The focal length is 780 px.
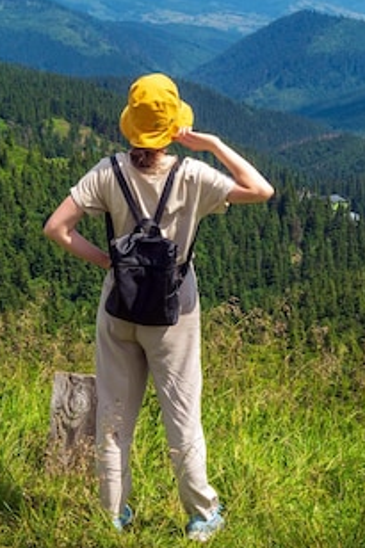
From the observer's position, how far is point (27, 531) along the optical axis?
14.8 ft

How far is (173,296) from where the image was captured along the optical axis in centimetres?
460

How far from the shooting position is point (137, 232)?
4.60 m

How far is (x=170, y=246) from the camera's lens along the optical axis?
14.8 ft

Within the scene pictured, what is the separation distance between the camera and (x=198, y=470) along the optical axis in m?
4.95

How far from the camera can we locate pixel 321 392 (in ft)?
24.0

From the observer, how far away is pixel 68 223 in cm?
484

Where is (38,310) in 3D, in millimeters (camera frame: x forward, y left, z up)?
(8386, 1519, -372)

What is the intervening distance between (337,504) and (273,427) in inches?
52.5

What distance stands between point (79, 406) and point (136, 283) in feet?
4.07

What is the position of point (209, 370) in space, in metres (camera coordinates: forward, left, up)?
(7.40, -0.25, -0.88)

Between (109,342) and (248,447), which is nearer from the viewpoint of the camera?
(109,342)

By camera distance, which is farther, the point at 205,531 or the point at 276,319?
the point at 276,319

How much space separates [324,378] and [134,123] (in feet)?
11.4

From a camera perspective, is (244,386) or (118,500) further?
(244,386)

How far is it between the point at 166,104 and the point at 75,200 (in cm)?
80

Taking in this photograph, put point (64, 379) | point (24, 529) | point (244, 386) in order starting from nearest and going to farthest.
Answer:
point (24, 529) < point (64, 379) < point (244, 386)

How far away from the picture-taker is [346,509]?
5.04 metres

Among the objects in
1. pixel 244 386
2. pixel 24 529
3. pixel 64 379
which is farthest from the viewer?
pixel 244 386

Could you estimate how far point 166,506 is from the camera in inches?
202

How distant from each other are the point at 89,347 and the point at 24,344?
74 centimetres

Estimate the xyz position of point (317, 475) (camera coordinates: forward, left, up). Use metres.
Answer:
(5.62, -0.94, -1.39)

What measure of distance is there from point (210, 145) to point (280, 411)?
283cm
